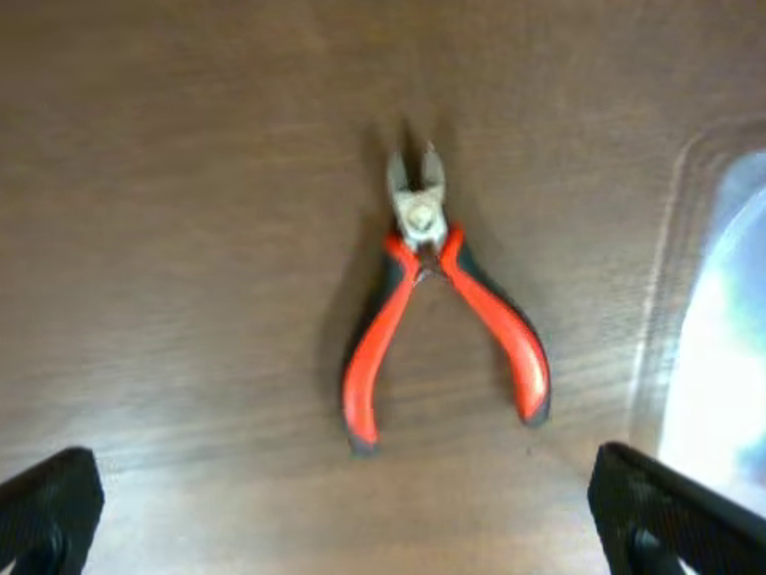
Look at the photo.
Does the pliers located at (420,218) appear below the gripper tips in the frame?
no

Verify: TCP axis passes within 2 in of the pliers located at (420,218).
yes

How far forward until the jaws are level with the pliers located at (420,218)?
~8.2 cm

